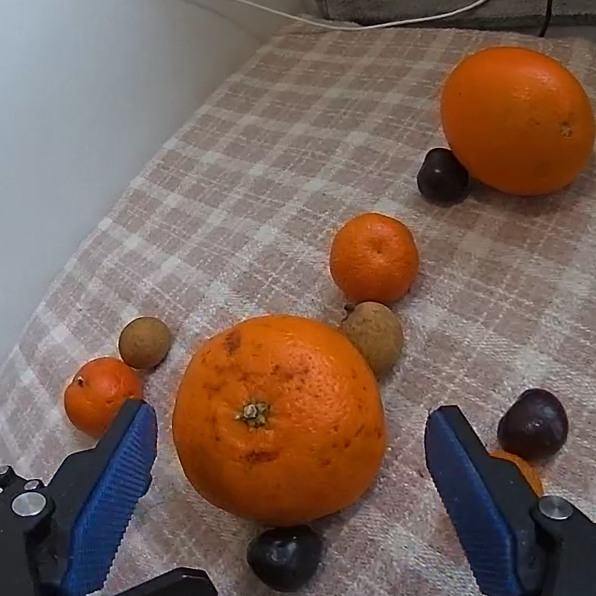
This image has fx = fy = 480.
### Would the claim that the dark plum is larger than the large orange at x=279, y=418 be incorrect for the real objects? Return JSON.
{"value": "yes"}

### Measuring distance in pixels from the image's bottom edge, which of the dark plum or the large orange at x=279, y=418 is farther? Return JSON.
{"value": "the large orange"}

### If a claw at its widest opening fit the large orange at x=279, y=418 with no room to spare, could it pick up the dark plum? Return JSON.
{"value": "yes"}

